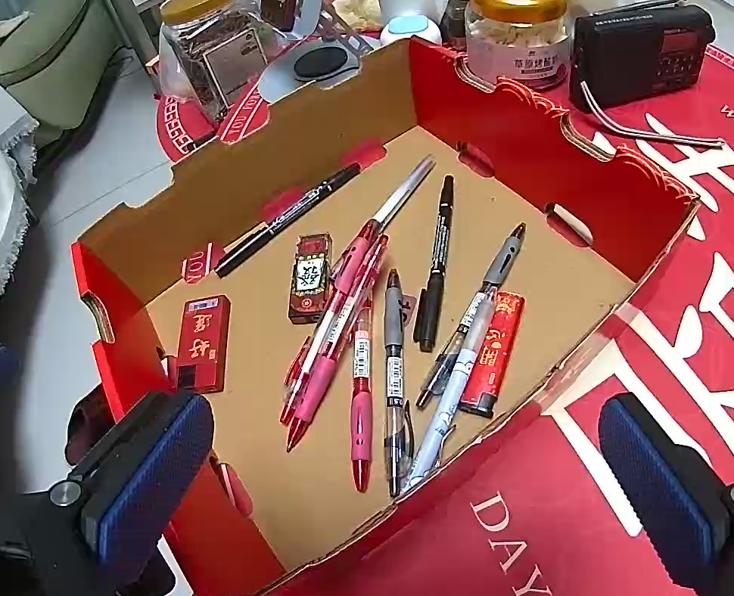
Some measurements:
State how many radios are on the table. One
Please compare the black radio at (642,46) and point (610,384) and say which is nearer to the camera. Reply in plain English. Point (610,384).
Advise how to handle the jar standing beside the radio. Grip its body, keep it upright
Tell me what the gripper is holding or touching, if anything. The gripper is open and isn't holding anything.
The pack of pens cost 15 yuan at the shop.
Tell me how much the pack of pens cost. The pack of pens cost 15 yuan.
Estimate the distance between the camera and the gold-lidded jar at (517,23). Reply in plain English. Its depth is about 0.335 m.
